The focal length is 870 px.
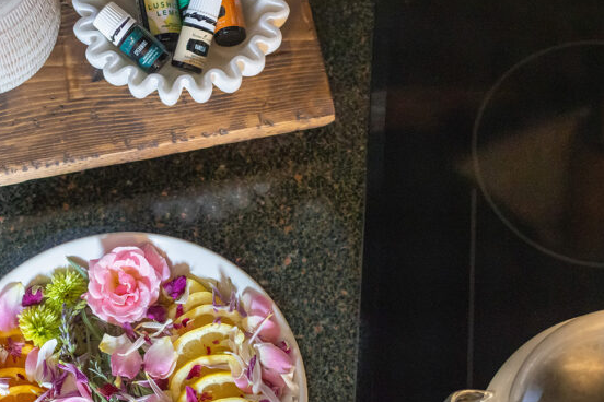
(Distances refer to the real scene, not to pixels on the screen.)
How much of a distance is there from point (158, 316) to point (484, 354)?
0.29 meters

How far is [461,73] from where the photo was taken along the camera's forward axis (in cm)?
89

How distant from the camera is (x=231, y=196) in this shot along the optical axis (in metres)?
0.84

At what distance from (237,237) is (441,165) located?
206 mm

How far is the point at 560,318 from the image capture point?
785 mm

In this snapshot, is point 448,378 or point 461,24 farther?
point 461,24

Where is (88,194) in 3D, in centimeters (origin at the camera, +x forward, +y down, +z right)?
(83, -1, -20)

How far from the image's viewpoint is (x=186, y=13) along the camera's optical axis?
2.48ft

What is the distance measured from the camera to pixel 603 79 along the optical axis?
2.92ft

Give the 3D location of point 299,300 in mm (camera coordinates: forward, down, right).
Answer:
(802, 92, -3)

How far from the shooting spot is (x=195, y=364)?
72 centimetres

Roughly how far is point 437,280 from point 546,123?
0.20 m

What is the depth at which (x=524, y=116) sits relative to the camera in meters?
0.87

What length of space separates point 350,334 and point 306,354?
0.15ft

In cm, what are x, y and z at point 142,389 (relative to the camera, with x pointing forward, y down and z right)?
(72, 16, -13)

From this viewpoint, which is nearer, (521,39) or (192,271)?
(192,271)

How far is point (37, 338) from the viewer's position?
0.72 metres

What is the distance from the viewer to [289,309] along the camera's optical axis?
798 millimetres

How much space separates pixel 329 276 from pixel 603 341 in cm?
26

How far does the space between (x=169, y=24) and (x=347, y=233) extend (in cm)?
25

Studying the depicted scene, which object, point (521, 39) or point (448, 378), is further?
point (521, 39)
